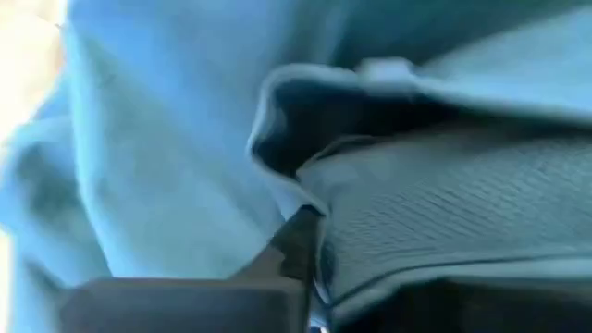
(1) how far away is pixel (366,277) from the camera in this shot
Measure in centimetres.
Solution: Maybe 6.9 cm.
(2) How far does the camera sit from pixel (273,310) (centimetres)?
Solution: Roughly 3.5 cm.
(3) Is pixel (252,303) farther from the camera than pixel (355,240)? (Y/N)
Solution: N
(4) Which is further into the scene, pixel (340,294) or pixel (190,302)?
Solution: The farther one is pixel (340,294).
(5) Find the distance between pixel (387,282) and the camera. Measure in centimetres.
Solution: 5.9 cm from the camera.
